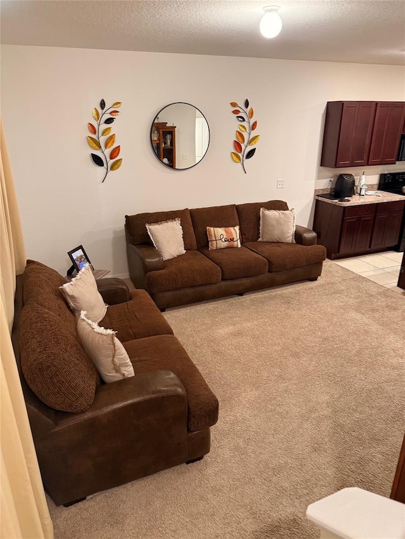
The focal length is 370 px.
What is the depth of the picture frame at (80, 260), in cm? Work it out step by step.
Edge pixels: (79, 245), (92, 271)
Physical span ≈ 29.2 cm
Apparent span = √((92 - 79)² + (271 - 245)²) = 29 px
Depth = focal length × physical span / apparent span = 370 × 29.2 / 29 = 372.6 cm
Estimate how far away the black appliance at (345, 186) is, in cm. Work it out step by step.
Edge pixels: (344, 173), (344, 198)
Physical span ≈ 35.2 cm
Apparent span = 198 - 173 = 25 px
Depth = focal length × physical span / apparent span = 370 × 35.2 / 25 = 521.0 cm
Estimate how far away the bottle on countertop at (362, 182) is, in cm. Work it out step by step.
Edge pixels: (363, 171), (361, 195)
Physical span ≈ 36.5 cm
Apparent span = √((363 - 361)² + (195 - 171)²) = 24 px
Depth = focal length × physical span / apparent span = 370 × 36.5 / 24 = 562.7 cm
